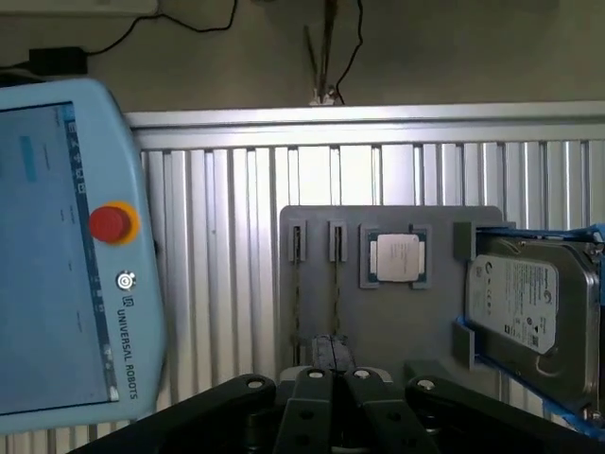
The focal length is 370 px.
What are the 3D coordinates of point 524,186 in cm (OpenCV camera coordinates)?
(21.5, -4.3, 35.6)

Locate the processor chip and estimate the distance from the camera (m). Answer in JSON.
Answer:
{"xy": [396, 258], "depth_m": 0.333}

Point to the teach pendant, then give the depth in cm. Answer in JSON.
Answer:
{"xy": [66, 256], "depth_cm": 32.0}

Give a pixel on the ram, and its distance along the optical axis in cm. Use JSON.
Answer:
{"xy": [336, 303], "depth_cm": 34.3}

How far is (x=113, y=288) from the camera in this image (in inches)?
12.43

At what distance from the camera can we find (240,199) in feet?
1.17

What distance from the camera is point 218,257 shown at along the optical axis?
1.168 ft

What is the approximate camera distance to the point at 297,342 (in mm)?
332

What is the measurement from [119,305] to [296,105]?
40.01 inches

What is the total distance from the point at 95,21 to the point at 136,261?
50.63 inches

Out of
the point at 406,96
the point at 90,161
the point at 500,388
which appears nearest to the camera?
the point at 90,161

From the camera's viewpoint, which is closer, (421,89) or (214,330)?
(214,330)

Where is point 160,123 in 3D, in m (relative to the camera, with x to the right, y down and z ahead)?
(-0.135, -0.103, 0.352)

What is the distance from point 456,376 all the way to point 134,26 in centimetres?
139.0

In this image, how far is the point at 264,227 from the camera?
35.6cm

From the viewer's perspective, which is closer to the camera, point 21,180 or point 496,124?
point 21,180

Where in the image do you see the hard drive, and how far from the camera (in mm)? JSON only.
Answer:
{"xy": [529, 313], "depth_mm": 248}

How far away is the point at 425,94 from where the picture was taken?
3.939 ft

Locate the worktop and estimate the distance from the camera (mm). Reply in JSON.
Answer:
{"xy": [218, 237], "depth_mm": 356}

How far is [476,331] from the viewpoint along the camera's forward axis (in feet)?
1.04

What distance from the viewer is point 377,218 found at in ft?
1.13

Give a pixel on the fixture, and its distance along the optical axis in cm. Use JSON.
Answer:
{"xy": [425, 228], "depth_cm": 33.6}

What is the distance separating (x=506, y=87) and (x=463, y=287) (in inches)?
44.50
